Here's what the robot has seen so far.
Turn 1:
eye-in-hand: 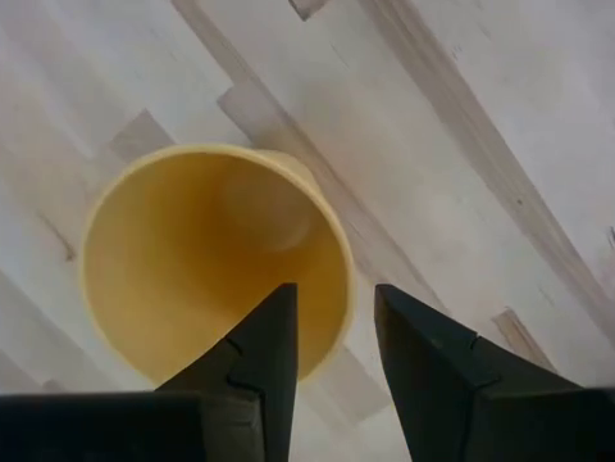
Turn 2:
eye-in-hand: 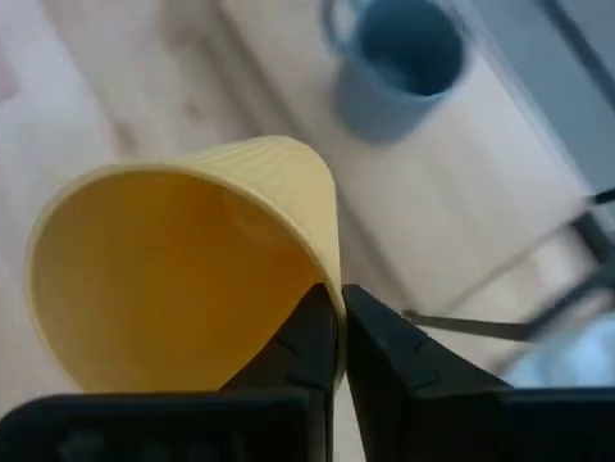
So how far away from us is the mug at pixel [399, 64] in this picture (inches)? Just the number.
14.1
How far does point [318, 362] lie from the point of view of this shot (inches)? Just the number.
2.6
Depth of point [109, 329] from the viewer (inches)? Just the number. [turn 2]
4.8
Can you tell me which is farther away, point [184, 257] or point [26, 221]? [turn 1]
point [26, 221]
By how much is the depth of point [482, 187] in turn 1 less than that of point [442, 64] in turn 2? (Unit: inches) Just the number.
4.3
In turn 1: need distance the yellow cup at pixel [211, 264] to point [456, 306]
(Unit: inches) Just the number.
5.3
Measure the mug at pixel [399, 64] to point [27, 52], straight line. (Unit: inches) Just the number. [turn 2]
13.6
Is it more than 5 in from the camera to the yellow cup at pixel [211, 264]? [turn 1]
Yes.
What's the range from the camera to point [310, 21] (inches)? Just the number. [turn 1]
7.7
